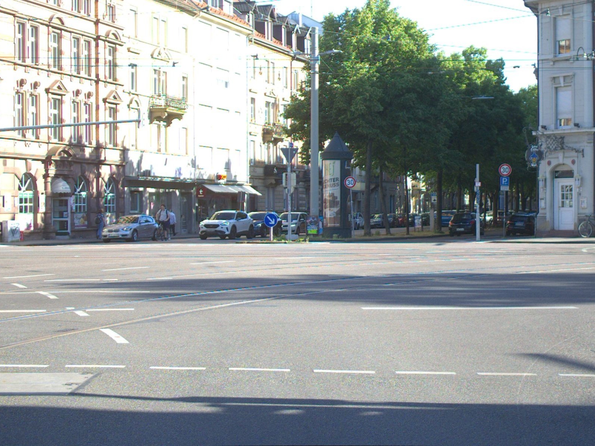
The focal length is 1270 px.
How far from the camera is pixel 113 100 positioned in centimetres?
7378

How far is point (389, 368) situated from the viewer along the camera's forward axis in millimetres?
11253

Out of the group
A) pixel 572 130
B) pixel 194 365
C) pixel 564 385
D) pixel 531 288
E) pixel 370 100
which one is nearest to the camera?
pixel 564 385

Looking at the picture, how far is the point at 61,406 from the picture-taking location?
28.9 ft

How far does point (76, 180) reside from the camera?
68.9 meters

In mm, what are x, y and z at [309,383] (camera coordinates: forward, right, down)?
(10313, 96, 1287)

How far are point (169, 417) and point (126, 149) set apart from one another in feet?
222

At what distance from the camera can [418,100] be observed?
68.3 meters

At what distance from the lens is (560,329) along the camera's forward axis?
47.8 feet

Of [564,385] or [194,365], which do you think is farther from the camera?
[194,365]

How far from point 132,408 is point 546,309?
9.41 meters

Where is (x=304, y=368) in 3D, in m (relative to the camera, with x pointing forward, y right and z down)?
(11.13, 0.06, 1.26)

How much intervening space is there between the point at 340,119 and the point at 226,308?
5286 cm

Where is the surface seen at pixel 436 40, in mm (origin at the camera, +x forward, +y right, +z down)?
(69334, 7598, -9899)

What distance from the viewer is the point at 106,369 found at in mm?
10792

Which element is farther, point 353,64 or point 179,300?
point 353,64

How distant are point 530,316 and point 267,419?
26.8 feet

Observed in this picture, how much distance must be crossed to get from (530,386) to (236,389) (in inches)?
93.5

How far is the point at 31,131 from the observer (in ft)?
215

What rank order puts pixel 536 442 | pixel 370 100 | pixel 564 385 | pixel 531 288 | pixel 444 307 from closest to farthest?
pixel 536 442 < pixel 564 385 < pixel 444 307 < pixel 531 288 < pixel 370 100

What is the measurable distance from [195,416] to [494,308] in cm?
923

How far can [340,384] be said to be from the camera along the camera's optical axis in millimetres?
10184

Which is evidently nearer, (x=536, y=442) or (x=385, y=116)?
(x=536, y=442)
